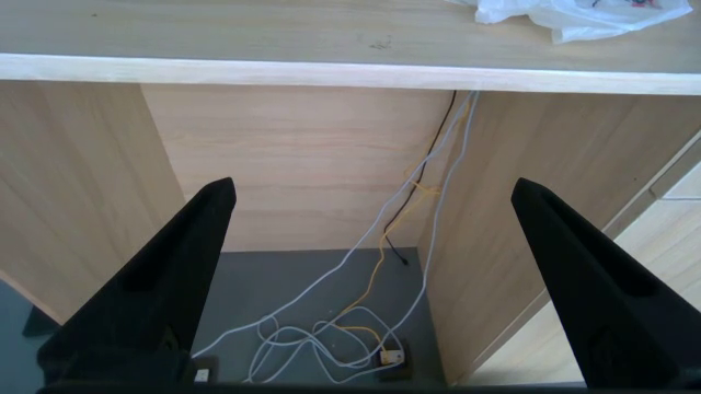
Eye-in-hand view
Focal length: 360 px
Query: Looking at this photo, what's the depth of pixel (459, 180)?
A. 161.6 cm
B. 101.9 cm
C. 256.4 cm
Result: B
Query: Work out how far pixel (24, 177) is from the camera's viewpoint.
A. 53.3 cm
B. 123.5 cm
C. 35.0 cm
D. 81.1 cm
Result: A
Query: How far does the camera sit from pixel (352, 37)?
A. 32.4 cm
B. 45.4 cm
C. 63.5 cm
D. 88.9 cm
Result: A
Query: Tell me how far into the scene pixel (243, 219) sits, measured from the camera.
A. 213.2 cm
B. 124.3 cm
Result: B
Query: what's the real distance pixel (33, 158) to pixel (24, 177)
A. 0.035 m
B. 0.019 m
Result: A
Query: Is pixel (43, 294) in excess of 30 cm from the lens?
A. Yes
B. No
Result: A
